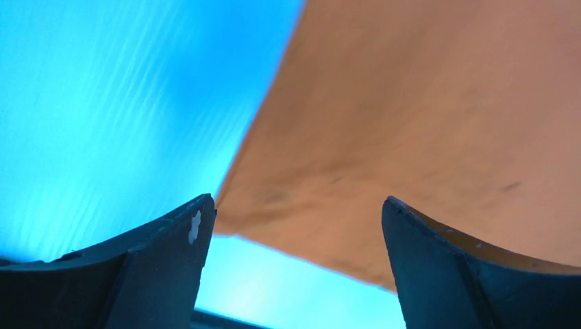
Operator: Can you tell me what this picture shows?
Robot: A blurry piece of orange-brown material, which looks like cloth, lies on a bright blue surface with two black gripper fingers poking in from the bottom.
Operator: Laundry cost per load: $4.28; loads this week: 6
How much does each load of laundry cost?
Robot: Each load of laundry costs $4.28.
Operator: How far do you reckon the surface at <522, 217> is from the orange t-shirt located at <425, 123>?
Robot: 0.151 meters.
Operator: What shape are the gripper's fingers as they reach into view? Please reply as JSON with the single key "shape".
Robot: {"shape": "tapered wedge"}
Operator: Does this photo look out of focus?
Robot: Yes, the photo looks quite blurry.
